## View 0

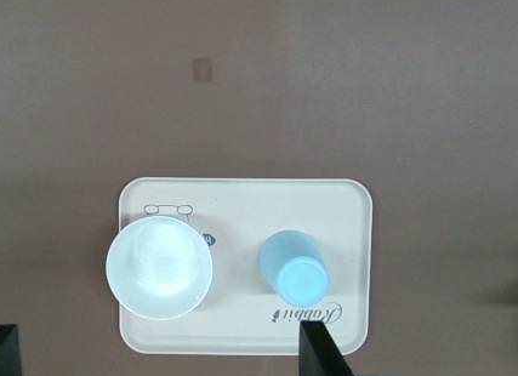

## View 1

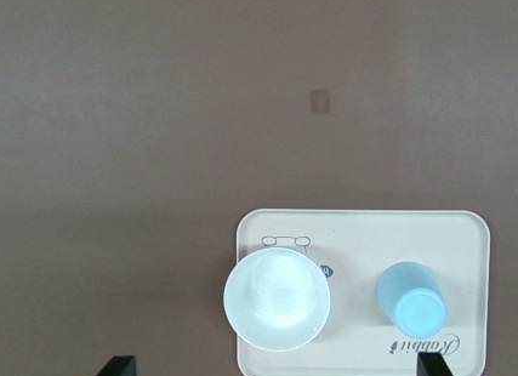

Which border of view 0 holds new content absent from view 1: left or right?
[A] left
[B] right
[B] right
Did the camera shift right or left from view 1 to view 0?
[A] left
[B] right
[B] right
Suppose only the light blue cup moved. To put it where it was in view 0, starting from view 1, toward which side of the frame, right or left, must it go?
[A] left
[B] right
[A] left
